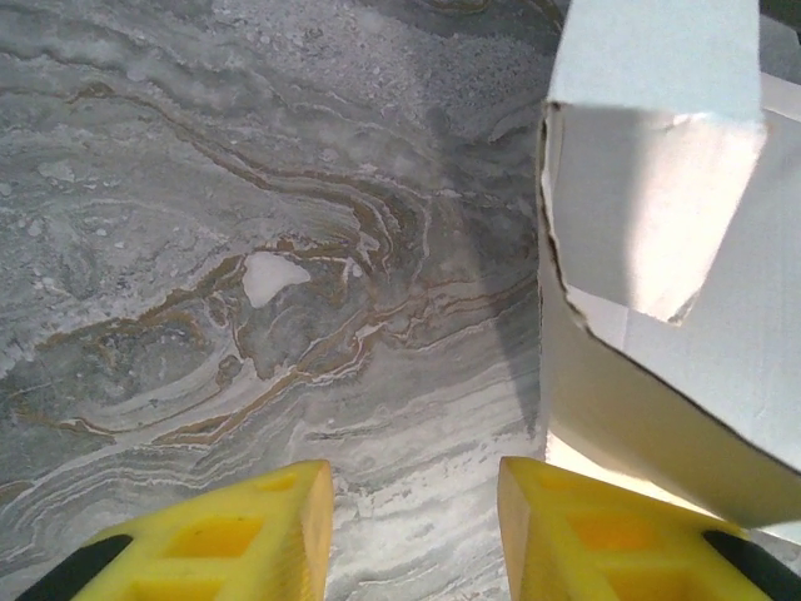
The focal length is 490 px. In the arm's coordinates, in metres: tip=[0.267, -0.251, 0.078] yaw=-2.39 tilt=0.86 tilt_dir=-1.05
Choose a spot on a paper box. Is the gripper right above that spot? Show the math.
Paper box: pixel (668, 163)
Spot straight below the gripper: (360, 491)
Offset right in the image ~ 0.020 m
Offset up in the image ~ 0.039 m
Image right, in the arm's axes = (cos(yaw), sin(yaw)) = (cos(-2.39), sin(-2.39)) = (-0.731, -0.683)
Image up, in the arm's axes = (-sin(yaw), cos(yaw)) = (0.683, -0.731)
Move = offset right * image right + offset up * image up = 0.020 * (-0.731, -0.683) + 0.039 * (0.683, -0.731) = (0.012, -0.042) m
New position = tip + move = (0.267, -0.251) + (0.012, -0.042) = (0.279, -0.293) m
Length of the move = sqrt(0.012**2 + (-0.042)**2) = 0.044 m
Lined up (within 0.02 m)? 0.044 >= 0.02, so no
